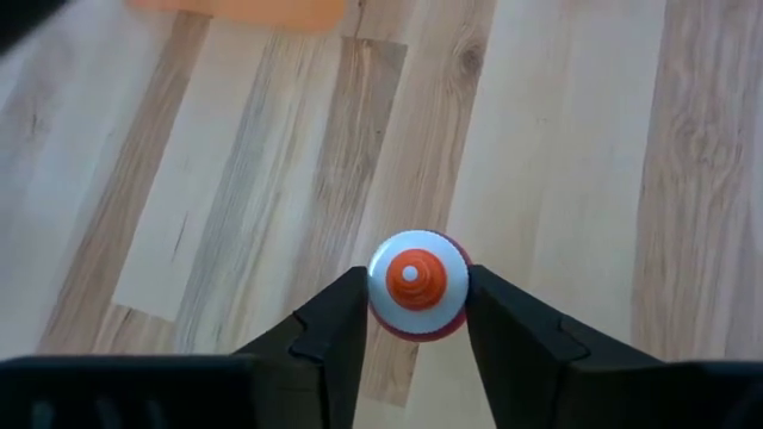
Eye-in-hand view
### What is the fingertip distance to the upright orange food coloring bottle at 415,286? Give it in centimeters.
Around 1.2 cm, I'd say.

